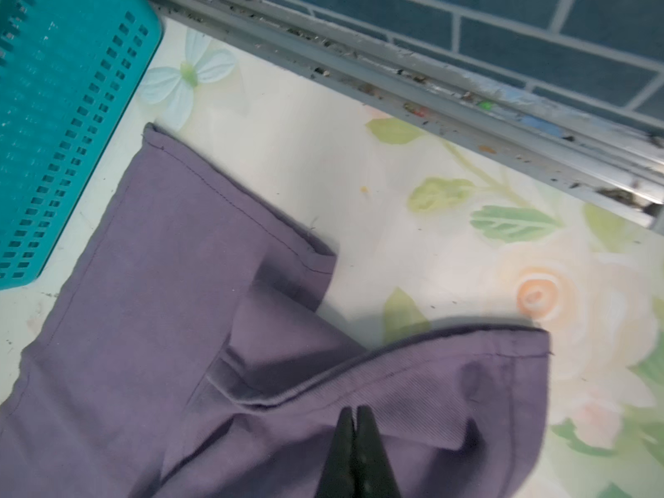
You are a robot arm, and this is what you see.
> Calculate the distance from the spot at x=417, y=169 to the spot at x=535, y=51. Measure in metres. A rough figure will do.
0.11 metres.
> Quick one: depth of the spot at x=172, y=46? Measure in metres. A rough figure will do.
0.28 metres.
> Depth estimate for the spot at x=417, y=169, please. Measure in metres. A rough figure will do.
0.19 metres.
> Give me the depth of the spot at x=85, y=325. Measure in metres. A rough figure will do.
0.28 metres.
